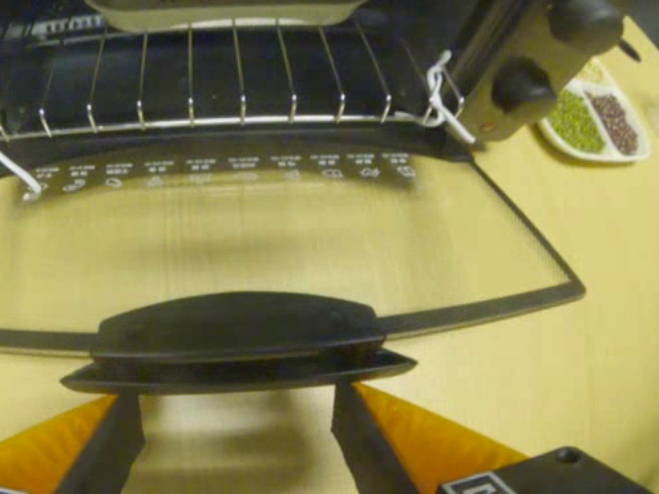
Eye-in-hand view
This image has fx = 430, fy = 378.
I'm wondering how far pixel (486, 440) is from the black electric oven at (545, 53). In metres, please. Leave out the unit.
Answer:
0.188
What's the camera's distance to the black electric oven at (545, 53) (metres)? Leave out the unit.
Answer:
0.171
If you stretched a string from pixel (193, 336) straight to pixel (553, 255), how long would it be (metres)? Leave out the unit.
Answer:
0.226
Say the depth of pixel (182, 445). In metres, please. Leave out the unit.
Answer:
0.168
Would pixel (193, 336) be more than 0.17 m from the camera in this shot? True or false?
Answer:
false
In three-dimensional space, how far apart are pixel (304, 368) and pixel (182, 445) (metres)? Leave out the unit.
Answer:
0.099
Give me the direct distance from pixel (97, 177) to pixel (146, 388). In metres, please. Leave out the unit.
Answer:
0.151
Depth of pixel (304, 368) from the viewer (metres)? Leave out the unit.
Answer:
0.118
